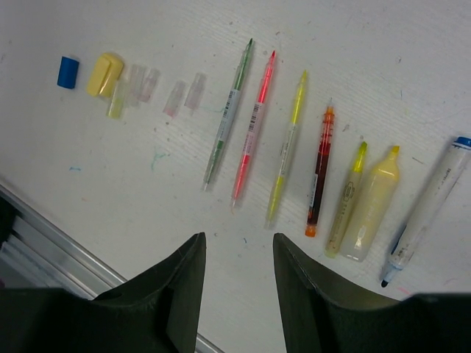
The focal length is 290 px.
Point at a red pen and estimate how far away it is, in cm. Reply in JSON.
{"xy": [319, 173], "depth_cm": 25.0}
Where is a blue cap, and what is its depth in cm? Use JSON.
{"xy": [68, 72], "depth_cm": 30.1}
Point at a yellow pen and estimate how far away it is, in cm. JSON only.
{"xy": [288, 143], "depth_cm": 25.2}
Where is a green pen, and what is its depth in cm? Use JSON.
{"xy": [229, 121], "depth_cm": 26.5}
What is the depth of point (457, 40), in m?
0.214
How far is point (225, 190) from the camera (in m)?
0.284
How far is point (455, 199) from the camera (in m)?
0.231
